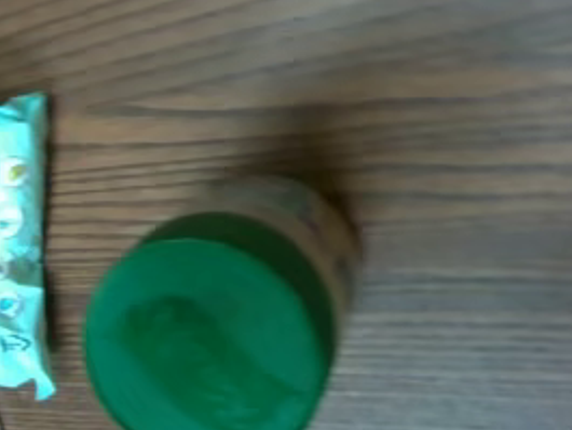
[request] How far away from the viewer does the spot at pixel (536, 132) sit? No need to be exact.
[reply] 23cm
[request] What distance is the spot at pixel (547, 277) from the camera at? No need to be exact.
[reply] 24cm
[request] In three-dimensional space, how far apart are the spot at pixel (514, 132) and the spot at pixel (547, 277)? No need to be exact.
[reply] 5cm
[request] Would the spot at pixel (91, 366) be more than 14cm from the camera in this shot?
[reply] yes
